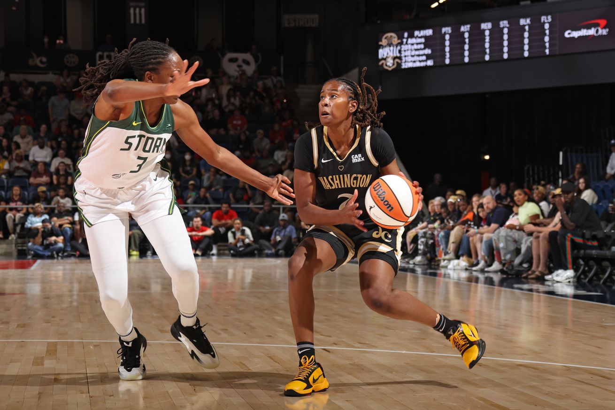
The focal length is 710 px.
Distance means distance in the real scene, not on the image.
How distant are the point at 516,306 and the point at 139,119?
5.07m

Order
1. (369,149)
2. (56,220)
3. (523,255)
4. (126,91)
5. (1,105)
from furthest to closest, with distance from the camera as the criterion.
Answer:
(1,105)
(56,220)
(523,255)
(369,149)
(126,91)

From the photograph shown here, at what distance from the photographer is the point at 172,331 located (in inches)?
173

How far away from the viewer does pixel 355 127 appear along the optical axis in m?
4.31

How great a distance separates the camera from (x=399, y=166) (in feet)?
59.3

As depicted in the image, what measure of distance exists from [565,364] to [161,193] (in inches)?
109

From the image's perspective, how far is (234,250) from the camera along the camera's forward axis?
611 inches

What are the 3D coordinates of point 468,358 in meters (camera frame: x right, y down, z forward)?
(0.91, 0.86, 4.01)

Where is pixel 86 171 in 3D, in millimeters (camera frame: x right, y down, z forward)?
(-1255, -192, 4035)

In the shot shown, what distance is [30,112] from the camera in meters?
18.5

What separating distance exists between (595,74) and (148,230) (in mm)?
12580

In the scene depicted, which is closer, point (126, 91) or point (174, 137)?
point (126, 91)

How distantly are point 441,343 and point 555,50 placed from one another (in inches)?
436

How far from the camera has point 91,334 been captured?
227 inches

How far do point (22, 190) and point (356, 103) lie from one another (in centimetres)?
1314

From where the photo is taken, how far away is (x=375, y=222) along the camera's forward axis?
13.2 ft

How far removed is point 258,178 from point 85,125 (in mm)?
15152

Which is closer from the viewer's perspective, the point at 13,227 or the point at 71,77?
the point at 13,227

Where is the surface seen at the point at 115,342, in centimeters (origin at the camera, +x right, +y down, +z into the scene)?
(-144, 104, 536)

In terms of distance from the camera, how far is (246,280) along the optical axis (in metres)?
10.5

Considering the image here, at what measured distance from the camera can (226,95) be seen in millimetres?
19359

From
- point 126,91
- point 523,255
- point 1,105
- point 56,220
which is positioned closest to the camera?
point 126,91

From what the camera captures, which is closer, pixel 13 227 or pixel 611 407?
pixel 611 407
